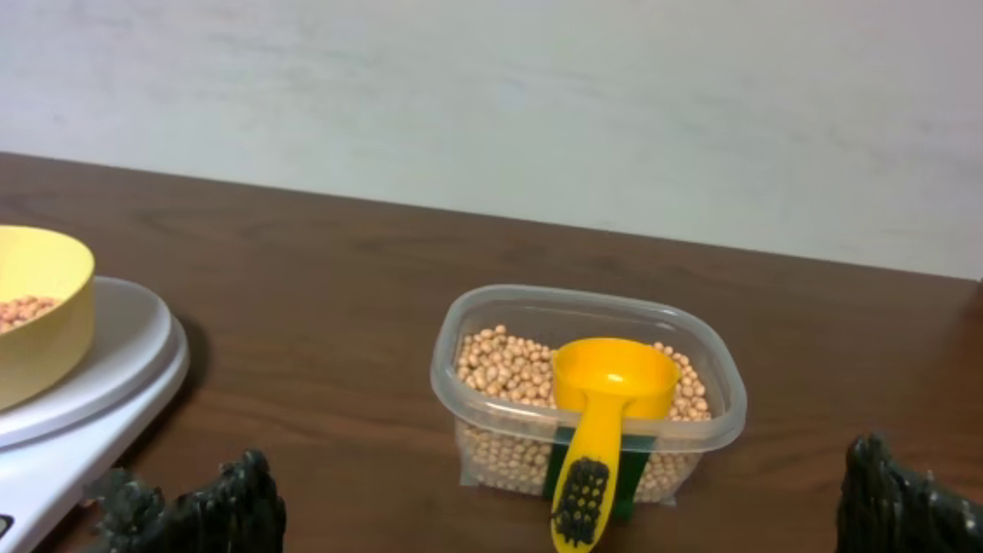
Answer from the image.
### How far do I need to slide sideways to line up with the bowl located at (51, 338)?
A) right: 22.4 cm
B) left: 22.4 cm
B

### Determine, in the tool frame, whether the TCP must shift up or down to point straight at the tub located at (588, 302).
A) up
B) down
B

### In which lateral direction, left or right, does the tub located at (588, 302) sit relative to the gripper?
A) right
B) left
A

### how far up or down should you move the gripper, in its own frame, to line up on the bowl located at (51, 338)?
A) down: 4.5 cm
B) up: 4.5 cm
A

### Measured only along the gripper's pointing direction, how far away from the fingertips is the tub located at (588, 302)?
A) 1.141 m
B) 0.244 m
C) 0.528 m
B

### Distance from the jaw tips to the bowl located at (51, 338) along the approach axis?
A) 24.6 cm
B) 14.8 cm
B

